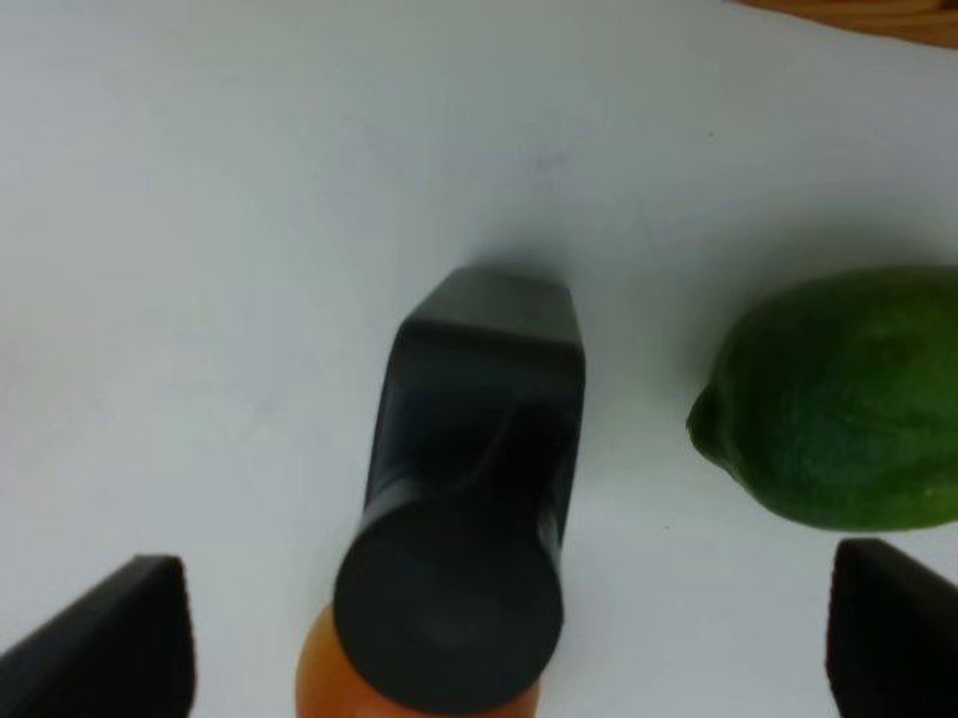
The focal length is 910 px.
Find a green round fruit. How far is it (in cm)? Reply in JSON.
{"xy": [827, 407], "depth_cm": 19.7}
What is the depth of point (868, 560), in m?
0.109
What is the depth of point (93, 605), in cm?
10.2
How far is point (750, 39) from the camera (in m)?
0.235
